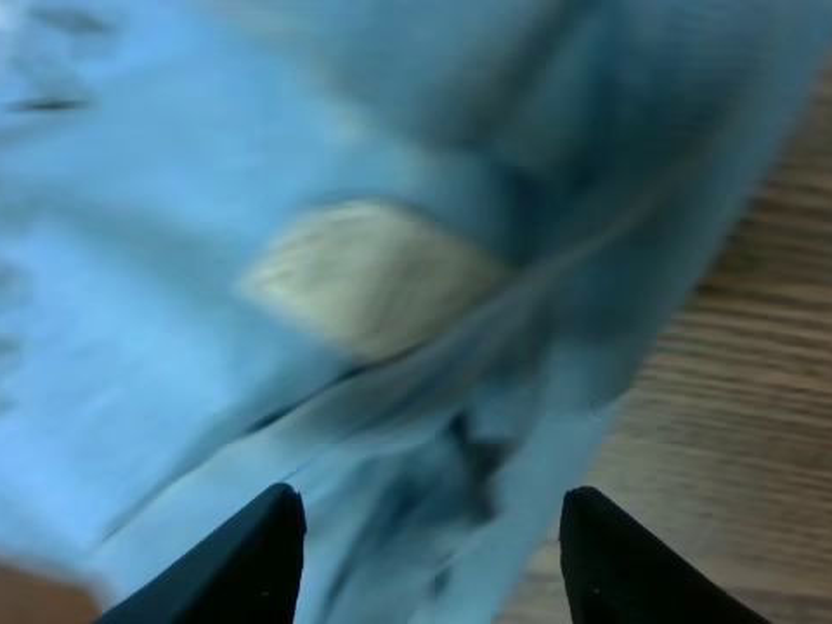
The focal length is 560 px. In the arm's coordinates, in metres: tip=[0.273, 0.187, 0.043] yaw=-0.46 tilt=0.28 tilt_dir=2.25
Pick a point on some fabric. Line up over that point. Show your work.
Fabric: at (141, 130)
Where the gripper would land: (465, 429)
Gap right in the image ~ -0.066 m
Gap up in the image ~ 0.061 m
Image right, in the arm's axes = (cos(yaw), sin(yaw)) = (cos(-0.46), sin(-0.46)) = (0.896, -0.444)
Image up, in the arm's axes = (-sin(yaw), cos(yaw)) = (0.444, 0.896)
Move = gap right * image right + gap up * image up = -0.066 * (0.896, -0.444) + 0.061 * (0.444, 0.896) = (-0.032, 0.084) m
New position = tip + move = (0.273, 0.187) + (-0.032, 0.084) = (0.241, 0.271) m
Distance to move = sqrt((-0.032)**2 + 0.084**2) = 0.090 m
Lined up to begin with (within 0.02 m)? 0.090 >= 0.02, so no
